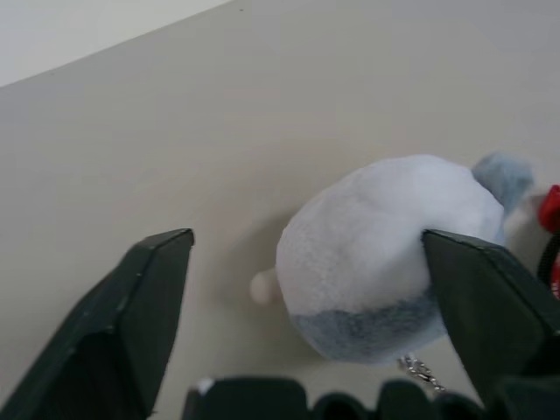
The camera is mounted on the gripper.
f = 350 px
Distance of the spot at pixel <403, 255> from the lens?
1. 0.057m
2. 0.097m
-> 2
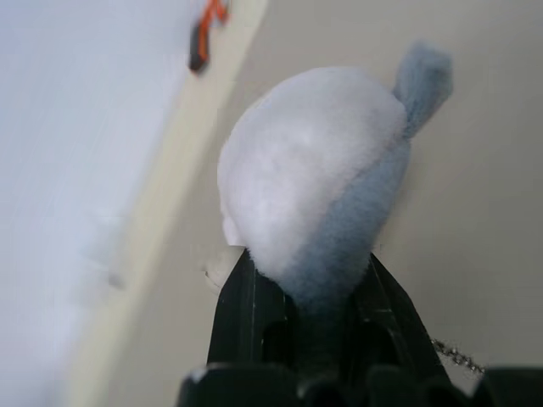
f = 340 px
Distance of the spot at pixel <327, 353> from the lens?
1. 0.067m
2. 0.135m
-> 1
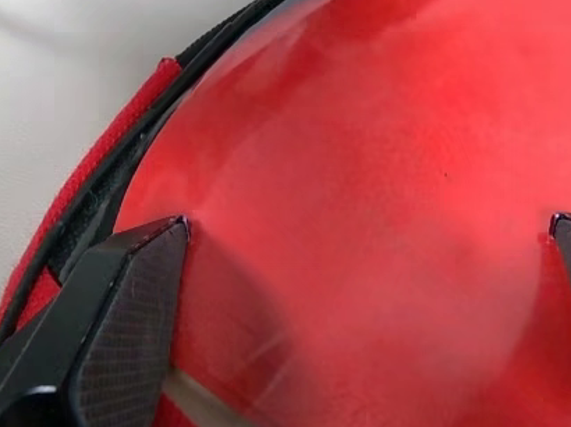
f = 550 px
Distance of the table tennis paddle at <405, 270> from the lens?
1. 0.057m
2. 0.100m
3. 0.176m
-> 2
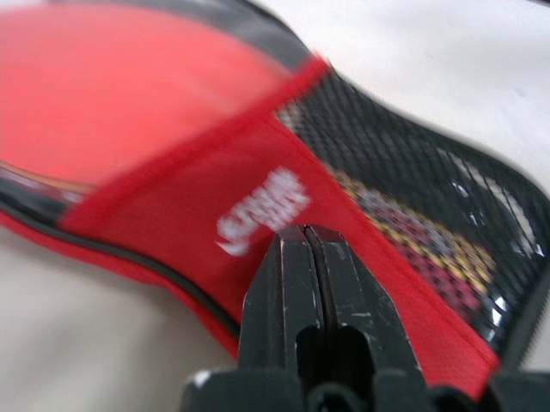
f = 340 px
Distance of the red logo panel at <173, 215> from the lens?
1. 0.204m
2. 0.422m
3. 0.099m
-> 3
